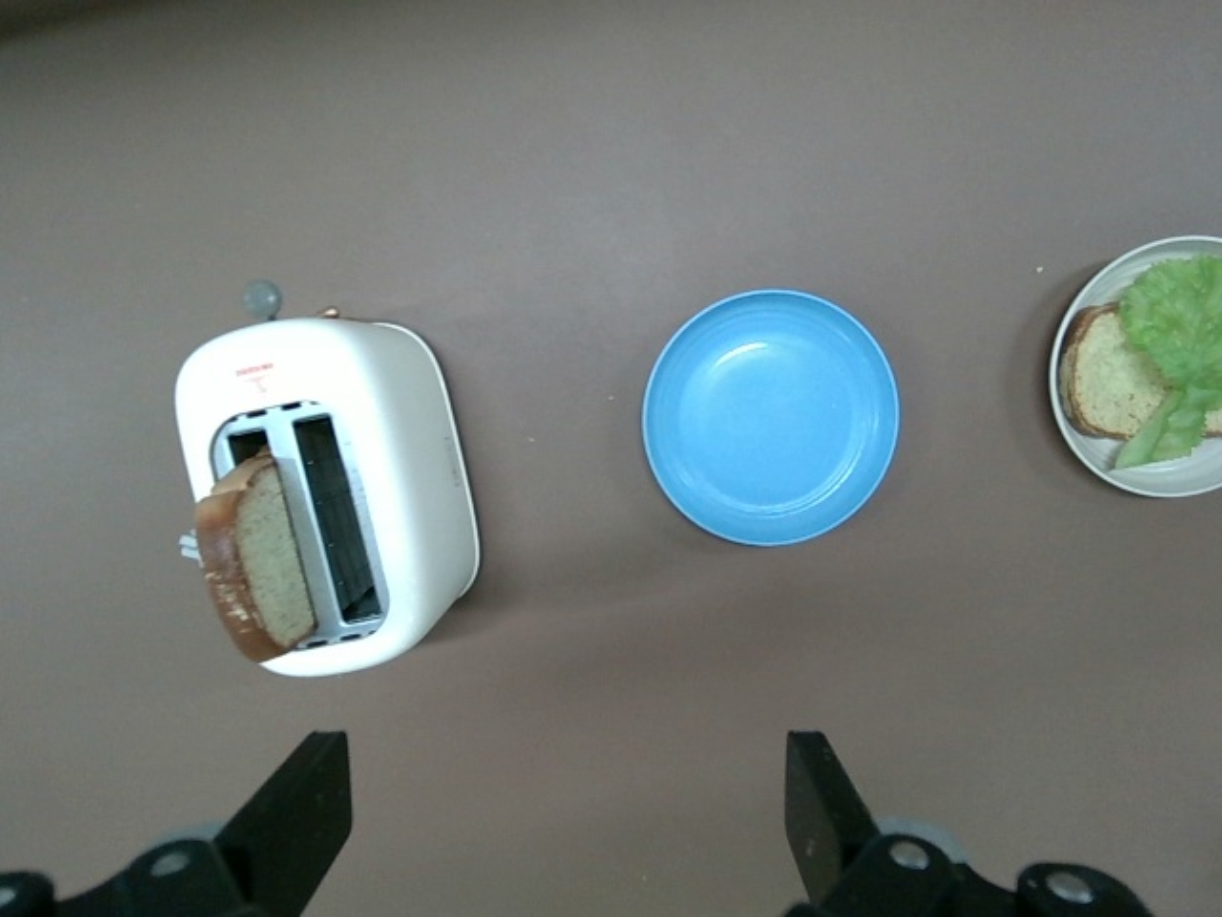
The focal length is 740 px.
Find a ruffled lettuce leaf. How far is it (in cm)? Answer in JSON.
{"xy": [1173, 304], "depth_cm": 55.9}
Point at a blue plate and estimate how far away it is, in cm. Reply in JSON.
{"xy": [770, 421], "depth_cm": 59.4}
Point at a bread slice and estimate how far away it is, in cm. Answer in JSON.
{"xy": [249, 543], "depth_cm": 39.7}
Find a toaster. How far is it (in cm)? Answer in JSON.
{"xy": [346, 400], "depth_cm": 44.3}
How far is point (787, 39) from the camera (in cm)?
56.2
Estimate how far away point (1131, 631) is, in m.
0.614
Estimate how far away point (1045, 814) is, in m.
0.636
